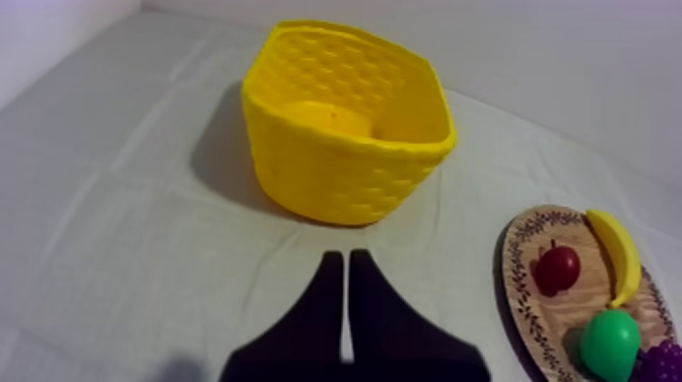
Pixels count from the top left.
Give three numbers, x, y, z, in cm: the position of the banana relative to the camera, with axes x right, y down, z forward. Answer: (38.7, 5.7, 46.0)
